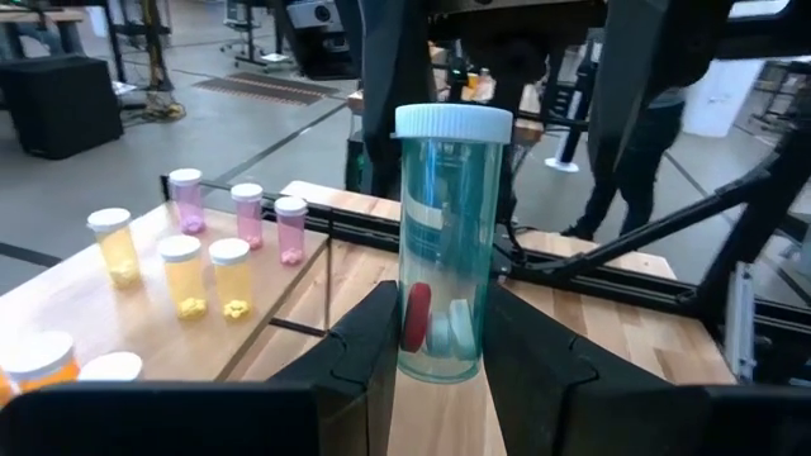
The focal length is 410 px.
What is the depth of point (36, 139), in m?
2.51
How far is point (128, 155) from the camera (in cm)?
275.0
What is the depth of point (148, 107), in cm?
336.7
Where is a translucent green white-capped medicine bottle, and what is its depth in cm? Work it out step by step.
Position in the image: (444, 241)
Edge pixels: (438, 383), (454, 104)
Size in the image = sqrt((454 - 438)**2 + (383 - 104)**2) = 279 px
True size ~ 6.2 cm
Depth = focal length * true size / size in the image = 410 * 6.2 / 279 = 9.1 cm
